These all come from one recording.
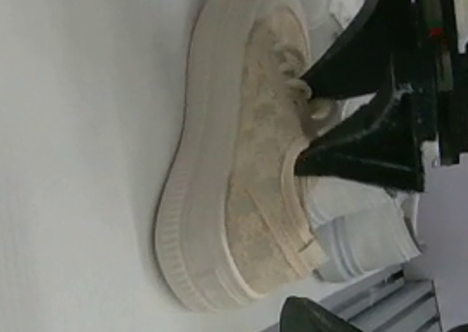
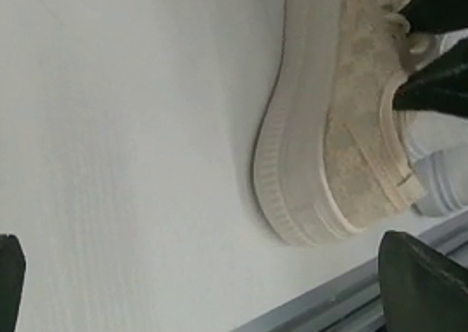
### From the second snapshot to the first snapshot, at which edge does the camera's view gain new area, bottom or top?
top

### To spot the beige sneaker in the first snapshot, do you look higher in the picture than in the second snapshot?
no

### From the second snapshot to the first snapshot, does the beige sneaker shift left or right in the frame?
left

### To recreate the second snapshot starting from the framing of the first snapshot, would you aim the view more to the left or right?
left

